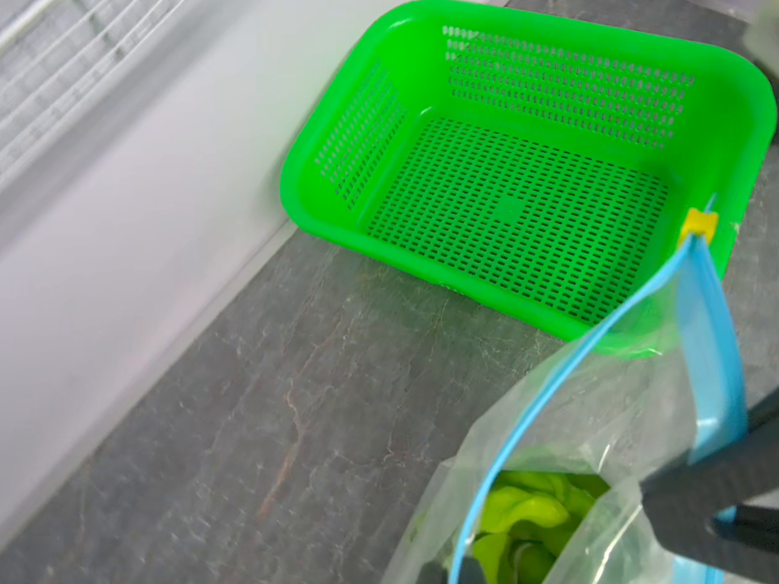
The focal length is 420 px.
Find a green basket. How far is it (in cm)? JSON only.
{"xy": [509, 150], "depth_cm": 46.5}
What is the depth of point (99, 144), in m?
0.357
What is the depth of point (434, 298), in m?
0.434
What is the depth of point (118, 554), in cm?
41.6
